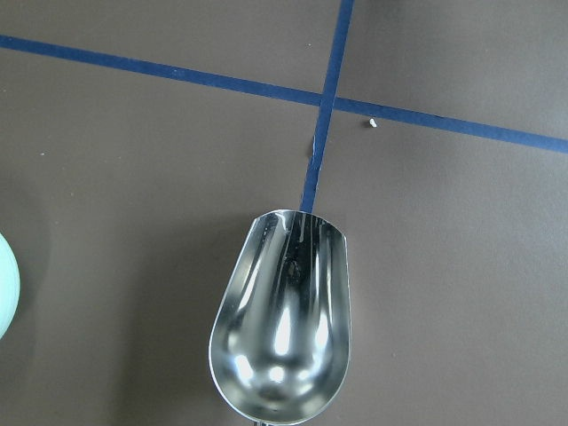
Prompt: what depth is pixel x=330, y=130 at
Report lengths in mm.
Response: 323 millimeters

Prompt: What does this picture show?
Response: A shiny metal scoop lies on a grey-brown surface marked with crossing blue lines, with part of a pale, rounded object at the left edge.

Prompt: Give an estimate of the distance between the metal scoop located at x=280, y=328 and pixel x=477, y=32. Report lengths in mm.
Response: 275 millimeters

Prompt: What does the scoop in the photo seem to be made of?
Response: It seems to be made of shiny metal.

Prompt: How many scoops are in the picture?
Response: There is one scoop.

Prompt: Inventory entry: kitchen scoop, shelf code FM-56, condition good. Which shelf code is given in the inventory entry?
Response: The shelf code is FM-56.

Prompt: So how far away from us is the metal scoop located at x=280, y=328 in this picture in mm?
Response: 299 millimeters

